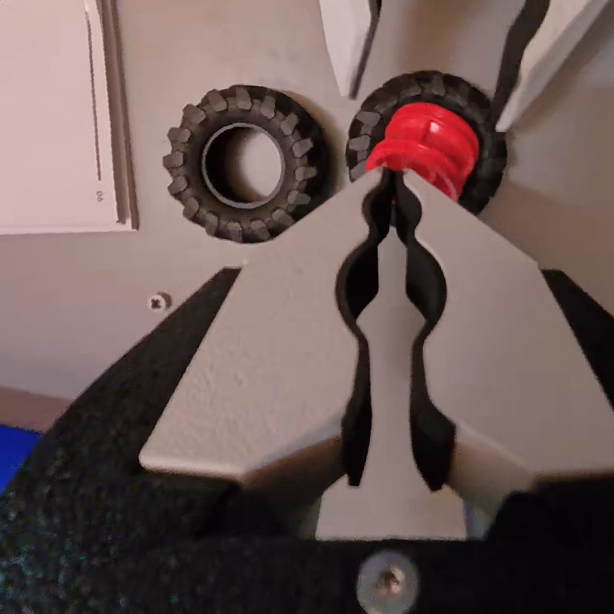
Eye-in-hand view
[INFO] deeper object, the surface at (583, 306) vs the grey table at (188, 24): the grey table at (188, 24)
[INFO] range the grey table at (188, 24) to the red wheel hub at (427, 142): 106 millimeters
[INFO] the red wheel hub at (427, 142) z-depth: 146 millimeters
